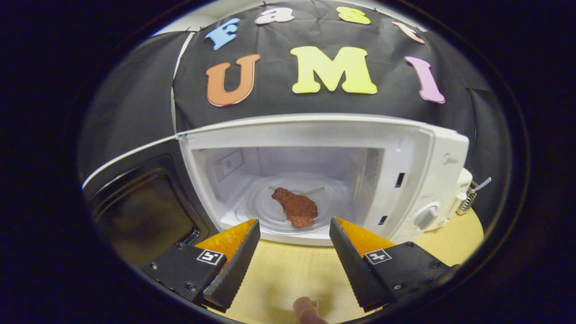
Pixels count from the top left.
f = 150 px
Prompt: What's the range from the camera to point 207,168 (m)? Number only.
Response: 0.223

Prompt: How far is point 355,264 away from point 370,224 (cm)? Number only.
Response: 15.9

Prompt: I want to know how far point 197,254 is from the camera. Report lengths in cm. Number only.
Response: 6.1

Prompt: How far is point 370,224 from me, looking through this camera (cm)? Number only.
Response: 19.0

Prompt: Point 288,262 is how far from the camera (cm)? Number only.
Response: 20.8

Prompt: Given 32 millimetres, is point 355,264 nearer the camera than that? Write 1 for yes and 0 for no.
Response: 0

